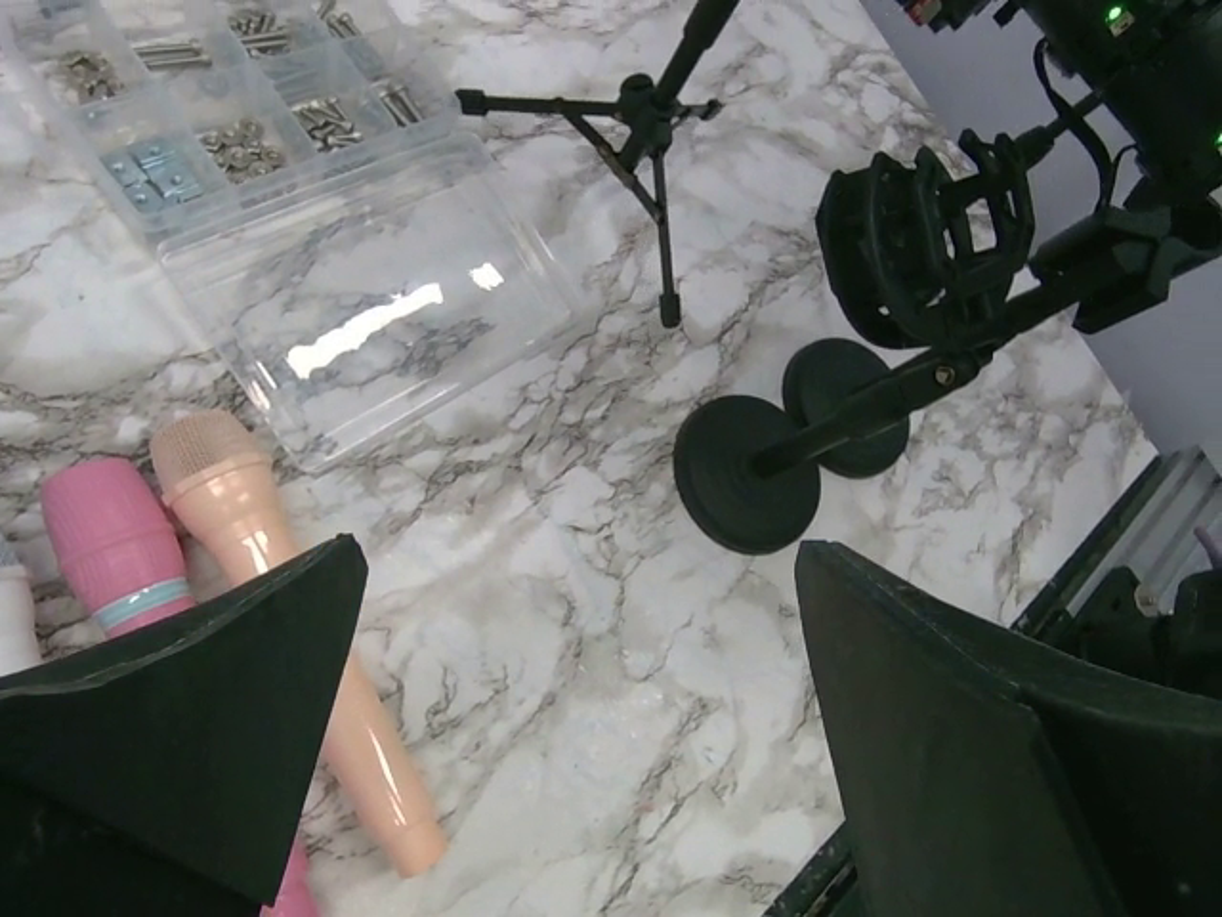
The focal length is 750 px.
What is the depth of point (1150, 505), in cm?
69.3
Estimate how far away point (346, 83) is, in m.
0.445
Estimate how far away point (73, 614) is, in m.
0.330
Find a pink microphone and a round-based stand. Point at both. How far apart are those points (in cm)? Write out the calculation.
Pink microphone: pixel (107, 526), depth: about 31.0 cm
Round-based stand: pixel (753, 514), depth: about 47.9 cm
Difference across the image: about 30.1 cm
Depth difference = 47.9 - 31.0 = 16.9 cm
Total distance = sqrt(difference across the image^2 + depth difference^2) = sqrt(30.1^2 + 16.9^2) = 34.5 cm
